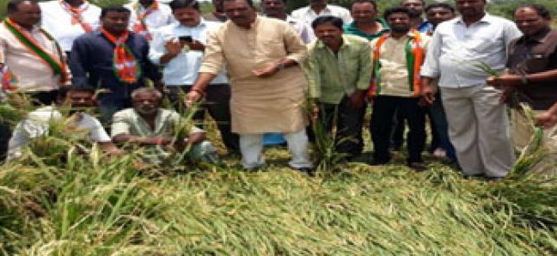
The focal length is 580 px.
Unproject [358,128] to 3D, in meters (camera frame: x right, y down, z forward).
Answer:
(0.67, 0.00, 4.85)

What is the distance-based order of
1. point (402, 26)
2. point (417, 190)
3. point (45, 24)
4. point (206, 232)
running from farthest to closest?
1. point (45, 24)
2. point (402, 26)
3. point (417, 190)
4. point (206, 232)

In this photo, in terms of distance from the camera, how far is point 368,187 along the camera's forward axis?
3.98 metres

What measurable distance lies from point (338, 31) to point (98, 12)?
2.67 metres

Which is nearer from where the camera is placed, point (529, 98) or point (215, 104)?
point (529, 98)

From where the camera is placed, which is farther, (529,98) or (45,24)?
(45,24)

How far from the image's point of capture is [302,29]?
5.69 meters

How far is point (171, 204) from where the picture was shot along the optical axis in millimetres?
3366

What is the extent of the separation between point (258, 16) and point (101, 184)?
1964 millimetres

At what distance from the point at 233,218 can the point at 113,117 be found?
144 centimetres

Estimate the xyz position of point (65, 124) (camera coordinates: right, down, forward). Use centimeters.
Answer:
(-129, -2, 357)

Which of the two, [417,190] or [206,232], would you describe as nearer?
[206,232]

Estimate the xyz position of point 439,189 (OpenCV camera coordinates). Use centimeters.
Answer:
(109, 41, 389)

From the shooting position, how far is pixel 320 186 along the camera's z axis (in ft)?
13.3

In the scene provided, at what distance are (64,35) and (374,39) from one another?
2.89m

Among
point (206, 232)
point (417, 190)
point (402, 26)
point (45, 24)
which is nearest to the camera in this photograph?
point (206, 232)

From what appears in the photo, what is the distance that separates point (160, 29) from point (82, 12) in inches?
38.8

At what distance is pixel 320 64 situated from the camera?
181 inches

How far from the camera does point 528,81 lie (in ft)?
13.3

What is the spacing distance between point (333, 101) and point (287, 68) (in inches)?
18.2

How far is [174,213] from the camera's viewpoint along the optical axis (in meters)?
3.35

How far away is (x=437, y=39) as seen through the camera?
4425 millimetres

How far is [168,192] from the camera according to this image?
361cm
